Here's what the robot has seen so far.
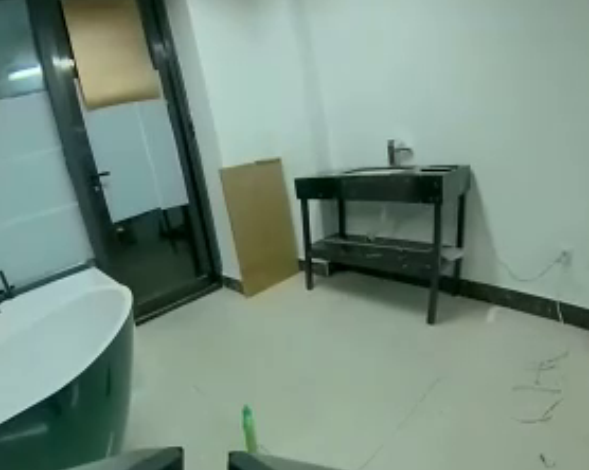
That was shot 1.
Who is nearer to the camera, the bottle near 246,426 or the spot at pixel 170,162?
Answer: The closer one is the bottle near 246,426.
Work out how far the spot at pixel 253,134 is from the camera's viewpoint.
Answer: 2.41 meters or so.
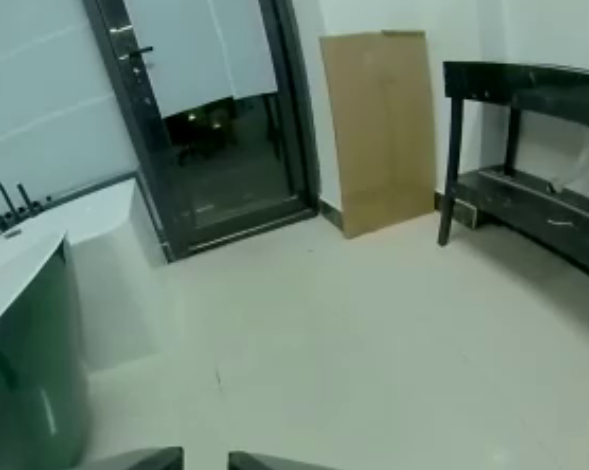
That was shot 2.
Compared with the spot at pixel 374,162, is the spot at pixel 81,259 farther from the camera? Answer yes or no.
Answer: no
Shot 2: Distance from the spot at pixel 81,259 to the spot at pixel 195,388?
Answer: My estimate is 0.59 meters.
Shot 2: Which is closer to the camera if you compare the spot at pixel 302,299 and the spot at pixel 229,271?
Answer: The spot at pixel 302,299 is nearer.
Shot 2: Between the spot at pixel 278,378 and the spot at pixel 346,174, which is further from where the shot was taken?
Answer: The spot at pixel 346,174 lies farther out.
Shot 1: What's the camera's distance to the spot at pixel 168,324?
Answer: About 2.06 meters from the camera.
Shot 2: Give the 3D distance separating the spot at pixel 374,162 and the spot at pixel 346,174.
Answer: Around 0.17 meters.
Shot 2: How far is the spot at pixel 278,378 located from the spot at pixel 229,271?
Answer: Just about 0.74 meters.
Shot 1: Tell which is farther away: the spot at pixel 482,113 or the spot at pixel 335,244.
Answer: The spot at pixel 335,244 is farther.
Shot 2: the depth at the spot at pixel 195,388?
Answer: That's 0.96 meters.
